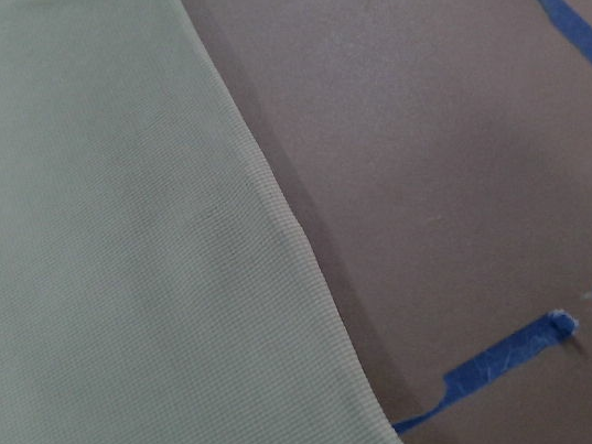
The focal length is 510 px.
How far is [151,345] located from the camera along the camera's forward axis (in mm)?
220

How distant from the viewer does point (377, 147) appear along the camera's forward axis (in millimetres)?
215

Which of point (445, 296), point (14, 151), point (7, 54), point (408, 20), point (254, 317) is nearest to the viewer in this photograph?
point (445, 296)

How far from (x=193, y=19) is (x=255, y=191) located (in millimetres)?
110

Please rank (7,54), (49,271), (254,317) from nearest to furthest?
(254,317), (49,271), (7,54)

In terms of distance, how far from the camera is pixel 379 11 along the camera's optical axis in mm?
235

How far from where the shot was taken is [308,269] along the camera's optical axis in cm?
20.5

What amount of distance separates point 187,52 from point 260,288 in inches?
5.23

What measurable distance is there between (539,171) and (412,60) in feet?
0.24

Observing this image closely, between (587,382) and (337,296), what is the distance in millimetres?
91

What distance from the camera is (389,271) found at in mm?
196

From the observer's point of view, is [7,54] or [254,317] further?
[7,54]

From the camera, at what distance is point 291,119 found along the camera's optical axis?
0.23 meters

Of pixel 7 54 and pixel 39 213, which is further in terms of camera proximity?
pixel 7 54

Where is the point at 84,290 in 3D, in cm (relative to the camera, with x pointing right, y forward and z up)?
(-9.8, 24.1, -3.2)

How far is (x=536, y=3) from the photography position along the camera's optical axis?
0.21 m

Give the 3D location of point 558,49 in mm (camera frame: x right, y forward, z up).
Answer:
(105, 202, 69)

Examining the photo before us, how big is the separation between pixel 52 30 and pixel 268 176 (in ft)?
0.59

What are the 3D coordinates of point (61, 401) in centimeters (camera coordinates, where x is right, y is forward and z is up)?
(-10.3, 22.6, -7.9)

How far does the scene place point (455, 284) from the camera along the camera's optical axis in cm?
18.7

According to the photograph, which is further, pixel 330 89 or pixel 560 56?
pixel 330 89

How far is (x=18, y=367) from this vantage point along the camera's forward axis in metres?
0.24

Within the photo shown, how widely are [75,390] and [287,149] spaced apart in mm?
141
